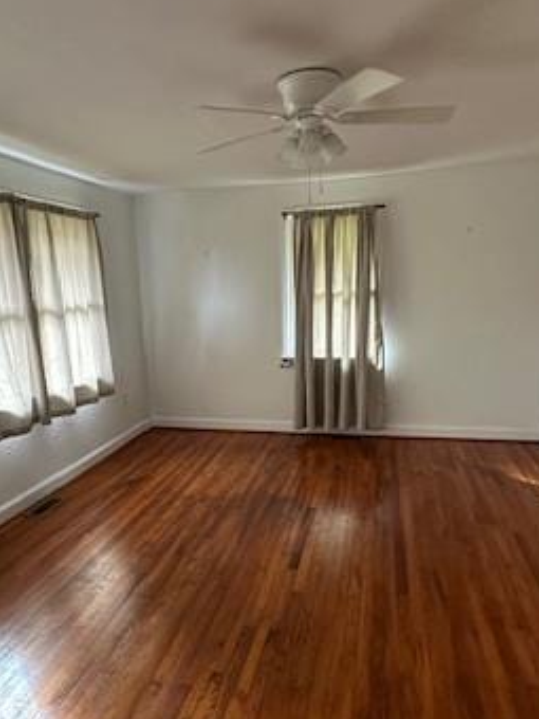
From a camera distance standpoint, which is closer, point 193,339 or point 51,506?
point 51,506

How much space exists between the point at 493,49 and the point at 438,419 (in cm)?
337

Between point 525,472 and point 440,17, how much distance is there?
10.7 feet

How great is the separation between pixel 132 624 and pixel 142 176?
11.1ft

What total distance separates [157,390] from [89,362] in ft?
4.53

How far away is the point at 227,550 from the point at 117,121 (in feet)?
7.87

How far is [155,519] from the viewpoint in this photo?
3418 mm

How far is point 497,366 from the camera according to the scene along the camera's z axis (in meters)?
4.92

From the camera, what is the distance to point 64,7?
1.74m

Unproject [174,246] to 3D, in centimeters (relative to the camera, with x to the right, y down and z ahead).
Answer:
(-95, -106, 534)

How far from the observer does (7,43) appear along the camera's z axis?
6.39 feet

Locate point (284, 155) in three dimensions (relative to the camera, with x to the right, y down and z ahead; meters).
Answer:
(0.05, -0.95, 2.70)

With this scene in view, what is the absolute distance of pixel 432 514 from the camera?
136 inches

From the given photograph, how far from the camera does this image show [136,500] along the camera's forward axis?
373 centimetres

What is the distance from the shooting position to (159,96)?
2.56 metres

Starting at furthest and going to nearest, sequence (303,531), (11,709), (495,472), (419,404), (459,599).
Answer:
(419,404) > (495,472) > (303,531) > (459,599) > (11,709)

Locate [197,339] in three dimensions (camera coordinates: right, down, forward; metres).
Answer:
(-0.75, -0.17, 5.44)

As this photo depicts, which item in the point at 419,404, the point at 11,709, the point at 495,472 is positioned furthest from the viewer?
the point at 419,404

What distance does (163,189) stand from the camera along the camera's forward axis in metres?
5.15

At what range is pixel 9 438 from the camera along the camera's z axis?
339 cm

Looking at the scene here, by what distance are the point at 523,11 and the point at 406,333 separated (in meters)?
3.21

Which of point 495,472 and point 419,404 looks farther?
point 419,404

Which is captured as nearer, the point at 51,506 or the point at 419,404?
the point at 51,506
